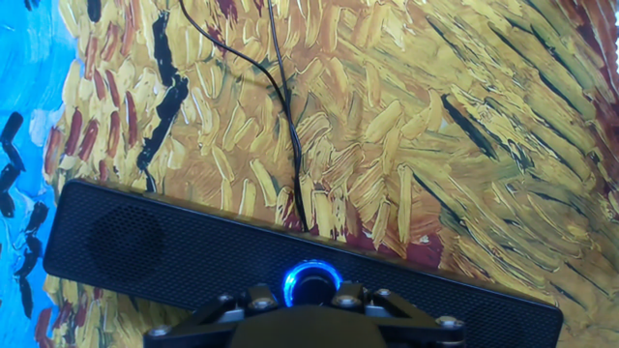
**Question:** What is the depth value of the spot at pixel (430, 246)? Report lengths in millimetres. Reply in plain English.
**Answer:** The depth is 320 mm.

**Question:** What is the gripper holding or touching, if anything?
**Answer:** It overlaps the middle of the long black bar by the blue light, but whether it is touching it isn't clear.

**Question:** For my depth test, please say which of the spot at pixel (67, 188) and the spot at pixel (479, 48) is the farther object. Reply in plain English.
**Answer:** That would be the spot at pixel (479, 48).

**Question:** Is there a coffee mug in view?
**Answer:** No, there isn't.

**Question:** What's the depth to the spot at pixel (154, 233)? Report lengths in millimetres. Reply in plain English.
**Answer:** Estimated at 232 mm.

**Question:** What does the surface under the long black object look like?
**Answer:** Painted with thick, mostly yellow brushstrokes

**Question:** I'd like the distance from the camera to the spot located at (311, 283). Report lengths in millimetres. Reply in plain English.
**Answer:** Roughly 224 mm from the viewpoint.

